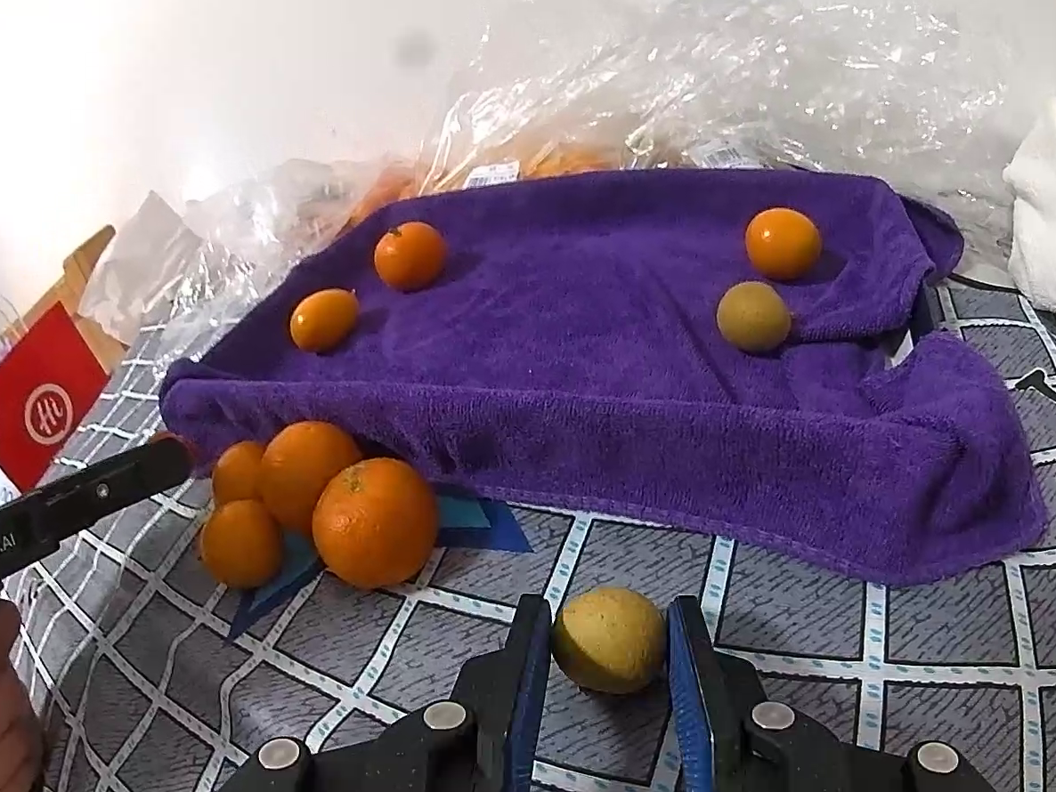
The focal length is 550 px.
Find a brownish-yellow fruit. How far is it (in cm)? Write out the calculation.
Location: (753, 316)
Edges: (726, 291), (780, 345)
Span in the image = sqrt((780 - 726)^2 + (345 - 291)^2) = 76 px
Physical span ≈ 2.7 cm
Distance from the camera = focal length * physical span / span in the image = 550 * 2.7 / 76 = 19.5 cm
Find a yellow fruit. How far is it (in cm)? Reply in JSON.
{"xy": [608, 640], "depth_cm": 11.0}
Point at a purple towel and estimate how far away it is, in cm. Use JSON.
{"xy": [597, 365], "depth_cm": 20.8}
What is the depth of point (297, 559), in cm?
17.1
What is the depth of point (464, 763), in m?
0.070
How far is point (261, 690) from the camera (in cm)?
13.3
